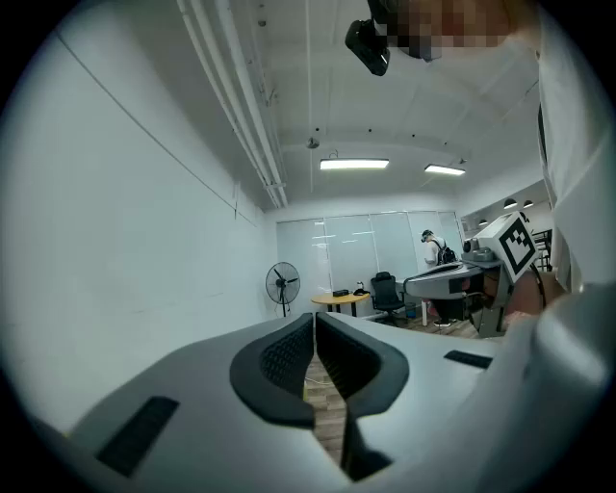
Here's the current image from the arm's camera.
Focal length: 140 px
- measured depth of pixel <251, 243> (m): 2.33
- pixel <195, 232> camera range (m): 1.05
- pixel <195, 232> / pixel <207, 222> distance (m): 0.20
